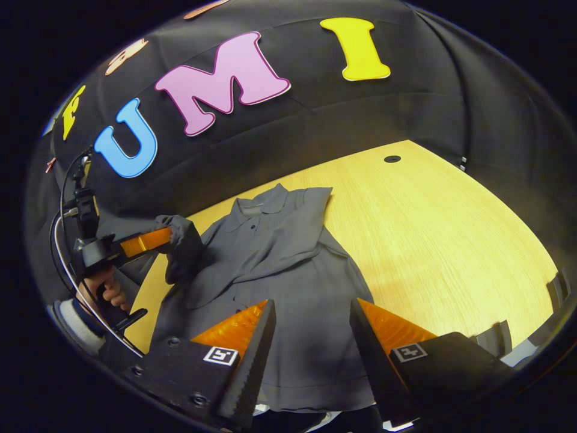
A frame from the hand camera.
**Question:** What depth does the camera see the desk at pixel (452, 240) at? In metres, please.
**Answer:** approximately 0.236 metres

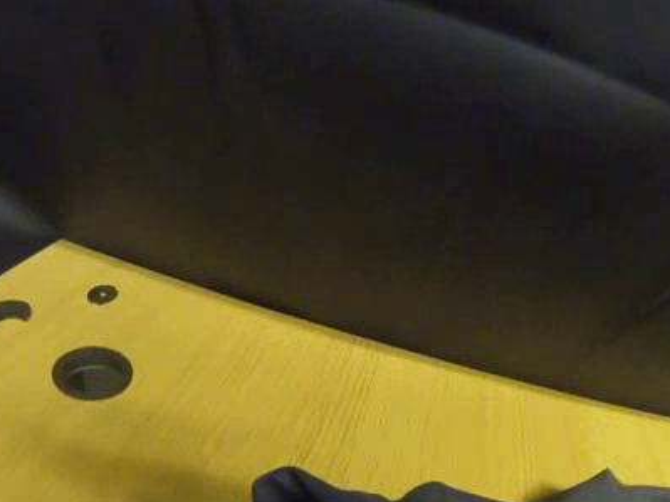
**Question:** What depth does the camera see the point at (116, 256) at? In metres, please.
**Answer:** approximately 0.404 metres

